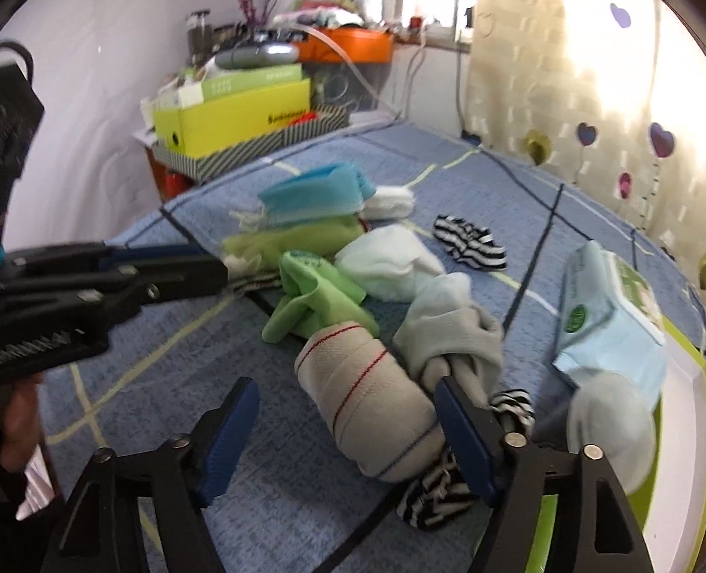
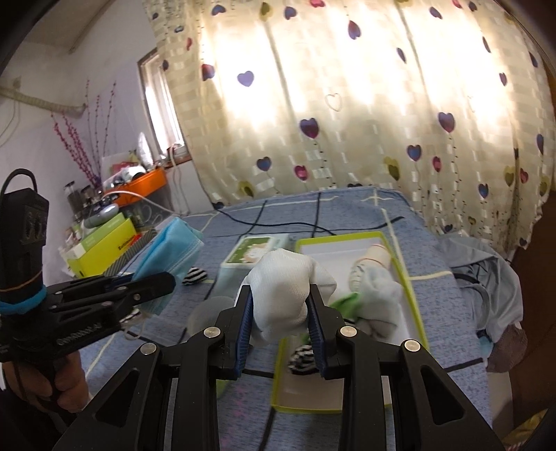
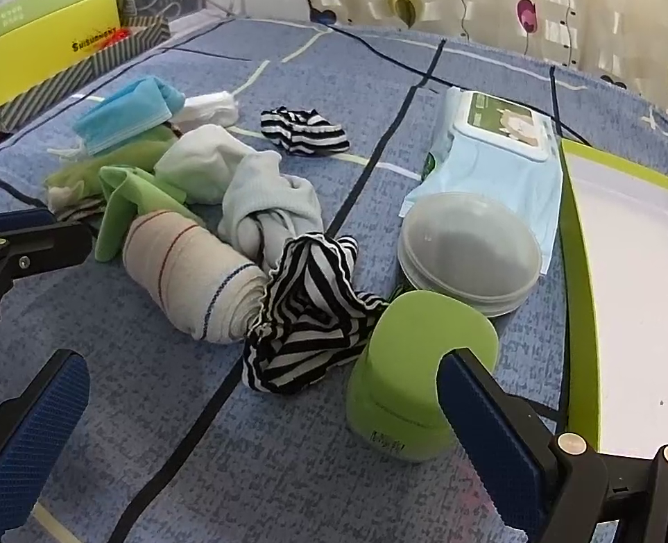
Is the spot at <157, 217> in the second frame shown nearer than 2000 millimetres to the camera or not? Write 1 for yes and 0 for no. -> 1
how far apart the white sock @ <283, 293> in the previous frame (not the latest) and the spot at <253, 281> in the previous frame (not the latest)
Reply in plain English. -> About 22 millimetres apart.
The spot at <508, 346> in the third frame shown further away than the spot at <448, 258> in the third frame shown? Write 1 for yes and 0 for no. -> 1
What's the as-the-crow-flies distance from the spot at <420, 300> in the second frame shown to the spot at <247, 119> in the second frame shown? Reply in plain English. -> 608 millimetres or so.
